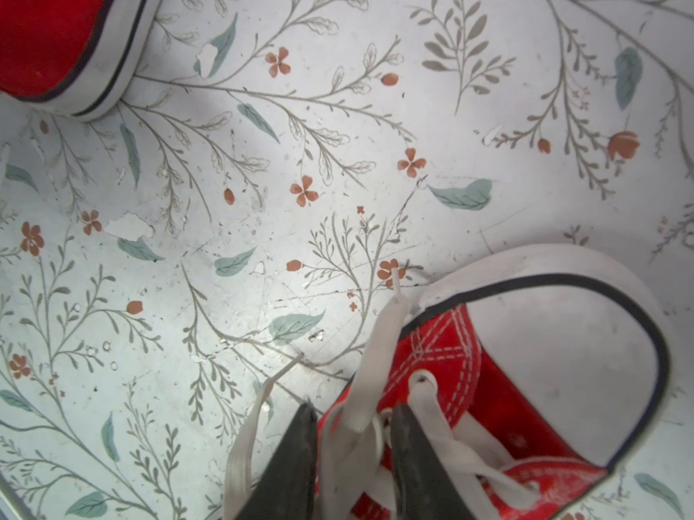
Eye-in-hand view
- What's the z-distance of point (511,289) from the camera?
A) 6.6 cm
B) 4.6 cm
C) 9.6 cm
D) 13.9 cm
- C) 9.6 cm
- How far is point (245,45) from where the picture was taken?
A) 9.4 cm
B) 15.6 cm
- B) 15.6 cm
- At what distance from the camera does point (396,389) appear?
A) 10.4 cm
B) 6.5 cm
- A) 10.4 cm
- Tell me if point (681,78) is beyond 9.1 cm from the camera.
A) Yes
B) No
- A) Yes
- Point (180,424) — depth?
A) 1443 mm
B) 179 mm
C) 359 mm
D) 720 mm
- B) 179 mm
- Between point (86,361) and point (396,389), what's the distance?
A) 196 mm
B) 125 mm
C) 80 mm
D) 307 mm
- A) 196 mm
